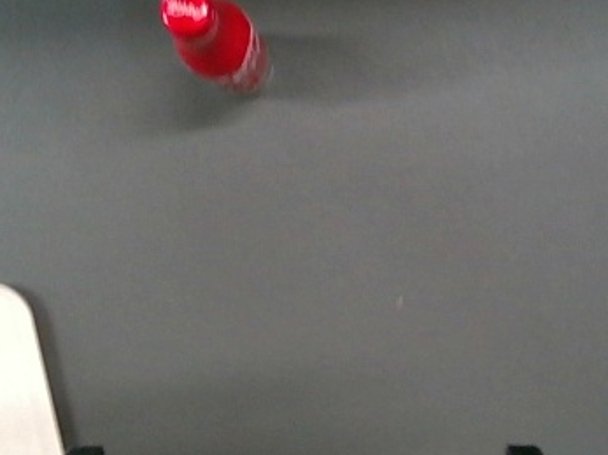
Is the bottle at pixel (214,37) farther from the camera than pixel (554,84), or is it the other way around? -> pixel (554,84)
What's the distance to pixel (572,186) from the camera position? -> 54.0 centimetres
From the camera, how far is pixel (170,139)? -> 55.9 centimetres
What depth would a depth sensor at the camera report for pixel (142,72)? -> 55.7 centimetres
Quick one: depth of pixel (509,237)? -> 54.6 centimetres
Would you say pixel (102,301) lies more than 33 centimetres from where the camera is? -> yep
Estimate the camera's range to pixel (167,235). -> 56.5 centimetres
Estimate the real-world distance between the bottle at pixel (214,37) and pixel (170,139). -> 17.9 centimetres
